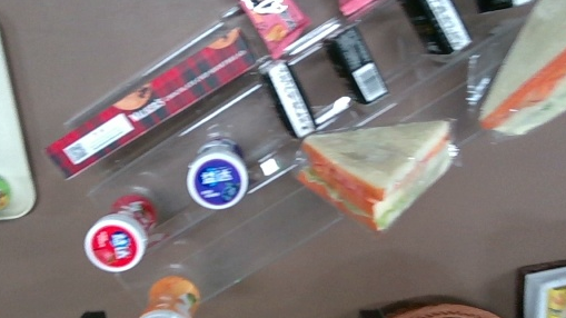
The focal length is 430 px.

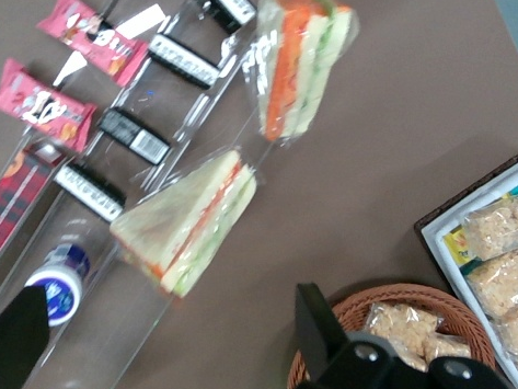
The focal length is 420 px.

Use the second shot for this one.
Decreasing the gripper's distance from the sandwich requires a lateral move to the left.
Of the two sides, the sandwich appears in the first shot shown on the right.
